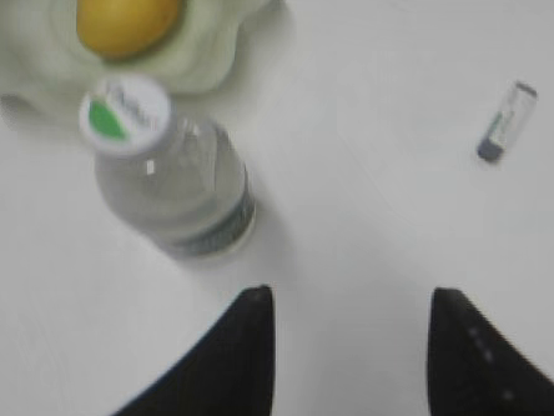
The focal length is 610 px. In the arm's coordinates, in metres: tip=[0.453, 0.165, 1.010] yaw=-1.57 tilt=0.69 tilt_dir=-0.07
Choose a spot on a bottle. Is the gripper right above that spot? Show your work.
Bottle: pixel (176, 185)
Where the gripper would land: (318, 365)
Offset right in the picture ≈ -0.061 m
Offset up in the picture ≈ 0.066 m
Picture right, in the arm's axes = (cos(yaw), sin(yaw)) = (cos(-1.57), sin(-1.57)) = (0.001, -1.000)
Picture up, in the arm's axes = (-sin(yaw), cos(yaw)) = (1.000, 0.001)
Move = offset right * picture right + offset up * picture up = -0.061 * (0.001, -1.000) + 0.066 * (1.000, 0.001) = (0.066, 0.061) m
Target = tip + move = (0.453, 0.165) + (0.066, 0.061) = (0.519, 0.226) m
Distance to move = sqrt(0.066^2 + 0.061^2) = 0.090 m
Lined up (within 0.02 m)? 0.090 >= 0.02, so no
